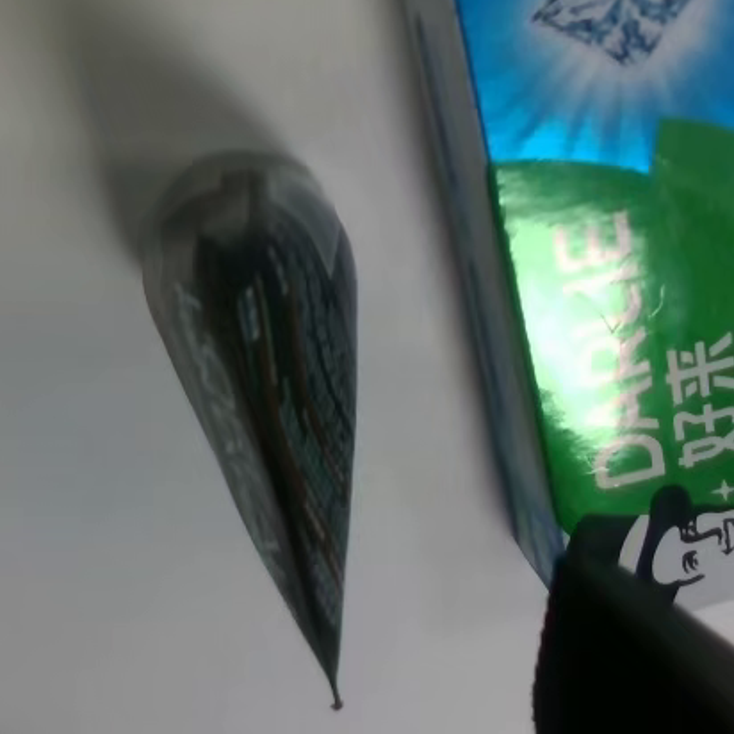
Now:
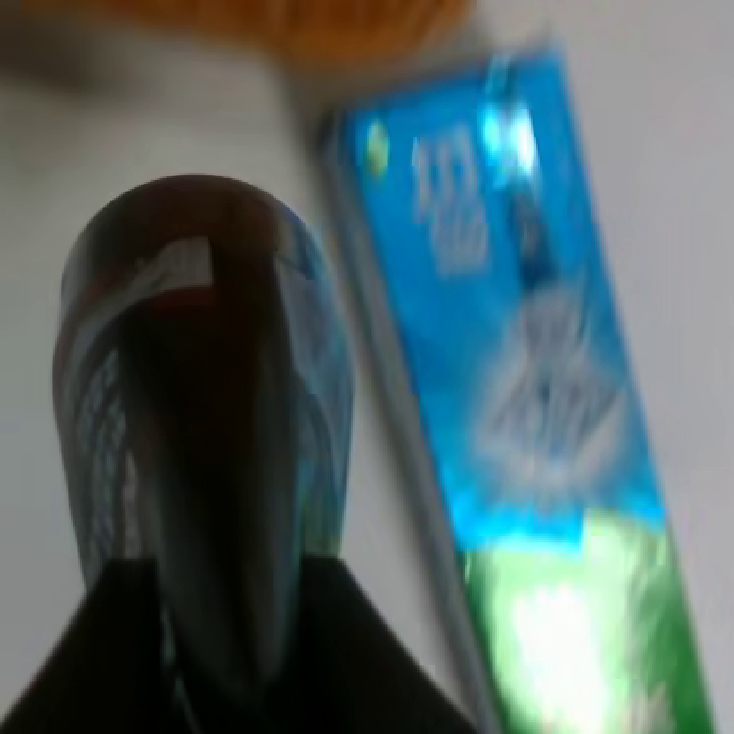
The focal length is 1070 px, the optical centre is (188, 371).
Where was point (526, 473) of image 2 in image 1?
[588, 73]
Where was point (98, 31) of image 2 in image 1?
out of view
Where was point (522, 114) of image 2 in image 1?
out of view
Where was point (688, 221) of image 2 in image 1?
out of view
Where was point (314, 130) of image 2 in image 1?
out of view
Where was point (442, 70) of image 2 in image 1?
out of view
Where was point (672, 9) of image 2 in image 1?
out of view
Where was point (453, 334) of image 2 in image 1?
out of view
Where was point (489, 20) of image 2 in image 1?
out of view
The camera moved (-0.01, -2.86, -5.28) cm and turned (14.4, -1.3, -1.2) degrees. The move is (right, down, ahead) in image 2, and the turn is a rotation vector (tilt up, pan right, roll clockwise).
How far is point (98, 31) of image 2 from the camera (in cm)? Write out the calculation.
Match in image 1: out of view, so can't triangulate
Depth ≈ 30.1 cm
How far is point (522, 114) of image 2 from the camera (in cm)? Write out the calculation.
Match in image 1: out of view, so can't triangulate
Depth ≈ 26.2 cm
